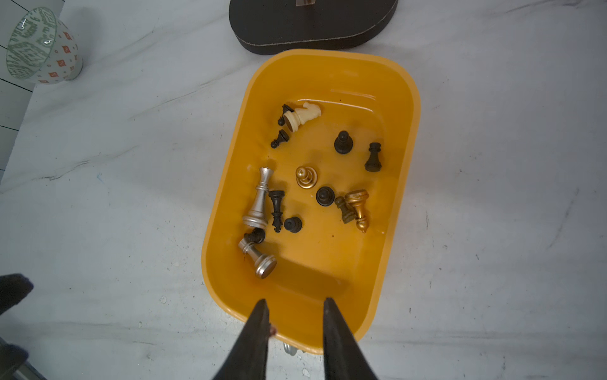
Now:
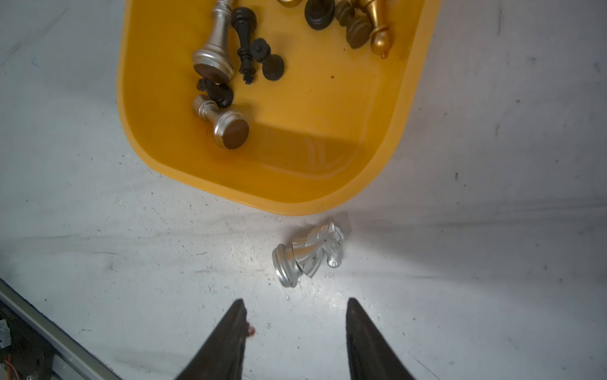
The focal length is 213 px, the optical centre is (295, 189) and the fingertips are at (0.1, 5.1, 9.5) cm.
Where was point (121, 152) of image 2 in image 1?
[170, 260]
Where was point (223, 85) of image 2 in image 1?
[259, 231]
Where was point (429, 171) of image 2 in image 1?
[394, 305]
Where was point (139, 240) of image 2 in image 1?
[178, 334]
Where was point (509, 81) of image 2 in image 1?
[434, 256]
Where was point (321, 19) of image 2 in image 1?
[325, 199]
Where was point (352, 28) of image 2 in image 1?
[345, 214]
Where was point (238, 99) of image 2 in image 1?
[268, 238]
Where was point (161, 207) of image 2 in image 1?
[201, 308]
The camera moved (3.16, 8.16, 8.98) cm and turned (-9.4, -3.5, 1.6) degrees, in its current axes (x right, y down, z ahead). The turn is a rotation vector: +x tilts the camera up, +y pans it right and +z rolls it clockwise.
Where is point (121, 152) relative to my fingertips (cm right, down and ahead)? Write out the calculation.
Same point in image 1: (170, 260)
Lens distortion: small
With the camera's turn undone = (170, 260) rotated by (9.4, 3.5, -1.6) degrees = (193, 224)
Parallax in x = 193 − 121 = 72 px
Pixels from centre = 193 − 295 = -102 px
Depth = (focal length × move right − pixels from centre × move ahead) ÷ parallax = (213 × 3.16 − (-102) × 8.98) ÷ 72 = (673.08 − (-915.96)) ÷ 72 = 1589.04 ÷ 72 = 22.1 cm
Right of the camera ≈ -18.0 cm
Down from the camera ≈ -3.6 cm
From the fingertips = (right, down, depth) − fingertips = (-18.0, -3.6, 22.1) − (0.1, 5.1, 9.5) = (-18.1, -8.7, 12.6) cm
Would the fingertips close on that exact spot? no
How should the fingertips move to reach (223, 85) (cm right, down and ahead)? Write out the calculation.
Same point in image 1: (259, 231)
Lens distortion: small, but non-square pixels can throw off triangulation
Depth by eye ≈ 17.0 cm
Right of the camera ≈ -5.7 cm
Down from the camera ≈ -7.7 cm
From the fingertips = (right, down, depth) − fingertips = (-5.7, -7.7, 17.0) − (0.1, 5.1, 9.5) = (-5.8, -12.8, 7.5) cm
Would the fingertips close on that exact spot? no
